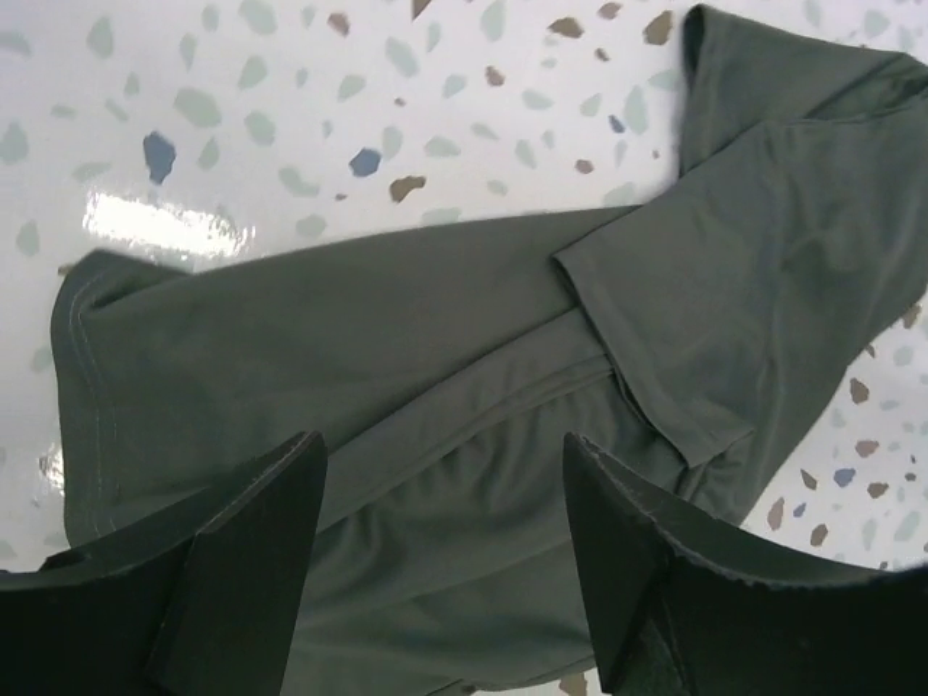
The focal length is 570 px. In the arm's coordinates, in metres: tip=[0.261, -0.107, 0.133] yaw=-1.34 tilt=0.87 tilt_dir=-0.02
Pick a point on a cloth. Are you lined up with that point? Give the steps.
Cloth: at (442, 351)
Going straight down, the gripper lands at: (377, 400)
Error right in the image ~ 0.032 m
Error up in the image ~ 0.023 m
Image right, in the arm's axes = (cos(yaw), sin(yaw)) = (cos(-1.34), sin(-1.34)) = (0.229, -0.973)
Image up, in the arm's axes = (-sin(yaw), cos(yaw)) = (0.973, 0.229)
Move = error right * image right + error up * image up = 0.032 * (0.229, -0.973) + 0.023 * (0.973, 0.229) = (0.030, -0.026) m
Target = tip + move = (0.261, -0.107) + (0.030, -0.026) = (0.291, -0.133) m
Distance to move = sqrt(0.030**2 + (-0.026)**2) = 0.040 m
Lined up (within 0.02 m)? 0.040 >= 0.02, so no
